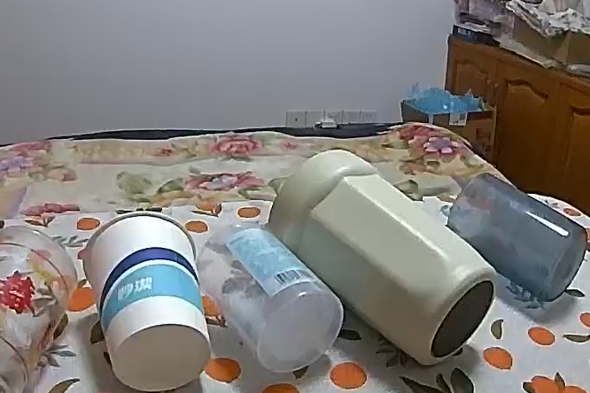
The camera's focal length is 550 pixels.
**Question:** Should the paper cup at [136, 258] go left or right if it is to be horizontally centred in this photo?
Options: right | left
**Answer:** right

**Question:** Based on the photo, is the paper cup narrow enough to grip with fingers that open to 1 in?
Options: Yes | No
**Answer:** No

